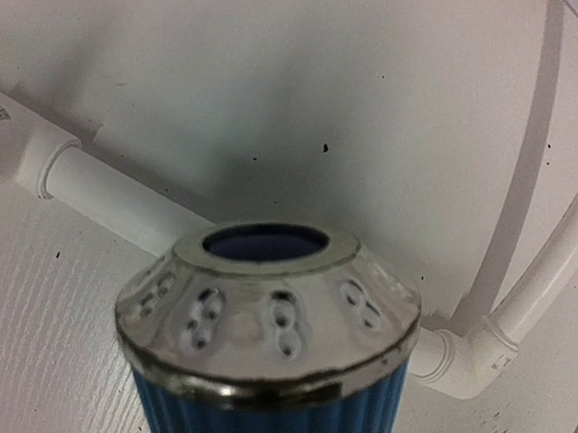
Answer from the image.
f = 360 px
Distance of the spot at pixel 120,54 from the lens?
~16 cm
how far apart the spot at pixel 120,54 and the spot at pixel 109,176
~7 cm
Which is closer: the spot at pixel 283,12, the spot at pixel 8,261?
the spot at pixel 8,261
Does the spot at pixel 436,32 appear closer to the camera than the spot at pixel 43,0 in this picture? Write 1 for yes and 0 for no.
0
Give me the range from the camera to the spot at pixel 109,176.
~14 cm
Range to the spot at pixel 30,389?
~15 cm
